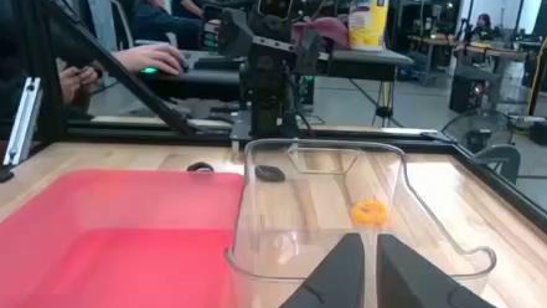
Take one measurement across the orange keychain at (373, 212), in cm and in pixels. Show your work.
Actual span ≈ 4.7 cm
Endpoints: (351, 212), (387, 212)
Apparent span = 387 - 351 = 36 px
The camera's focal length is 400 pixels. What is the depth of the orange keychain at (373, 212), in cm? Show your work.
Depth = focal length × actual span / apparent span = 400 × 4.7 / 36 = 52.2 cm
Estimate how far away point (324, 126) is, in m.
0.87
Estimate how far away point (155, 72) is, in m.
1.02
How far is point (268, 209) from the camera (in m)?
0.52
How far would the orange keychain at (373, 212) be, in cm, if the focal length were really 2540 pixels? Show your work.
Depth = focal length × actual span / apparent span = 2540 × 4.7 / 36 = 331.6 cm
